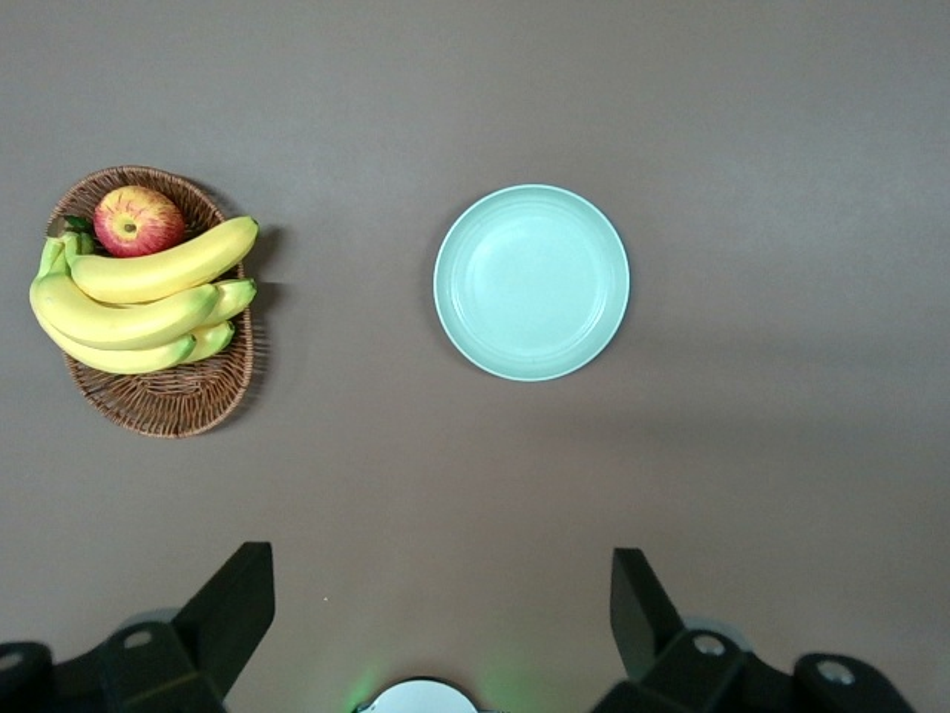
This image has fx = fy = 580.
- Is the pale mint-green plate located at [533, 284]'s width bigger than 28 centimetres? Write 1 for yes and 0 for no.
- 0
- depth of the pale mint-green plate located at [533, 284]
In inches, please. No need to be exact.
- about 24 inches
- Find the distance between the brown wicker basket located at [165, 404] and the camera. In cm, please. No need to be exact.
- about 63 centimetres
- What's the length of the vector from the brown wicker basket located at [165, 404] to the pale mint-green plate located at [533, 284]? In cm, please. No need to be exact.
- about 42 centimetres
